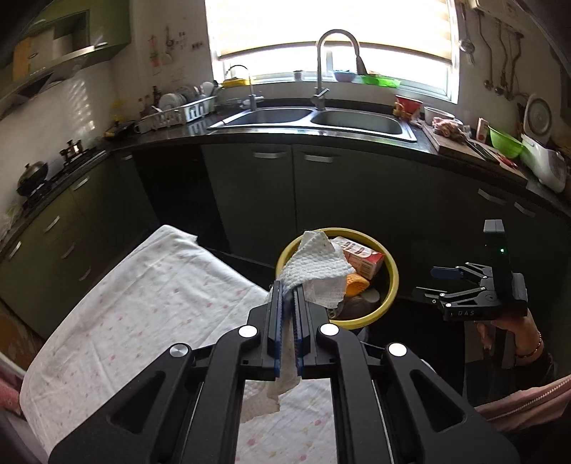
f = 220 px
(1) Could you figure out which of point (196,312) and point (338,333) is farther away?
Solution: Point (196,312), I'd say.
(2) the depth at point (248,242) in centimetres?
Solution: Estimated at 110.2 cm.
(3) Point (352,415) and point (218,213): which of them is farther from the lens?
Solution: Point (218,213), it's more distant.
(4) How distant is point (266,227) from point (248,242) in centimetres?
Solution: ~18.5 cm
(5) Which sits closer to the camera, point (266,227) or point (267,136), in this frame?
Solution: Point (267,136).
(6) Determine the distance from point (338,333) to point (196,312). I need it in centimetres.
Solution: I get 28.5 cm.
